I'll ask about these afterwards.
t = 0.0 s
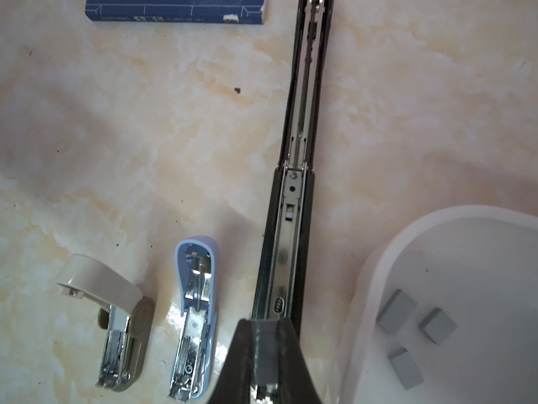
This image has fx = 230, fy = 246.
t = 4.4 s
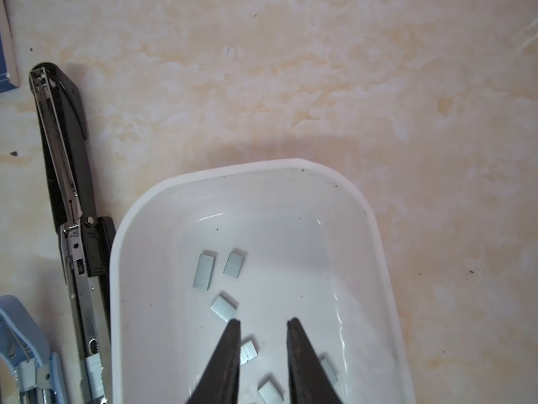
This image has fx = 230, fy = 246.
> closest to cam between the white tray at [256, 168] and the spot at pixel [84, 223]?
The white tray at [256, 168]
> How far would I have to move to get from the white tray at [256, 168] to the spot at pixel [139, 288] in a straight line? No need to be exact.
112 millimeters
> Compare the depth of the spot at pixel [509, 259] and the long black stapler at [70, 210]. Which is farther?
The spot at pixel [509, 259]
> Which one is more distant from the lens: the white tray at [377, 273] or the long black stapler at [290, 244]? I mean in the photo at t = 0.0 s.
The long black stapler
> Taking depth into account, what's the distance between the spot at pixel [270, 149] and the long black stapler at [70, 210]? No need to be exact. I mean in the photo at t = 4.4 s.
173 millimeters
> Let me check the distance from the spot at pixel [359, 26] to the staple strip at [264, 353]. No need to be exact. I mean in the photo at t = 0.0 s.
243 millimeters
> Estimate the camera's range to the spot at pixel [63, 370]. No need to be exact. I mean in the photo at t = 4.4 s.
181 millimeters
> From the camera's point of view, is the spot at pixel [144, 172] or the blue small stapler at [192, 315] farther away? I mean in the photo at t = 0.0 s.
The spot at pixel [144, 172]
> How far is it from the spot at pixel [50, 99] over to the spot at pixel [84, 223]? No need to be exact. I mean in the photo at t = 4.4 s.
106 millimeters
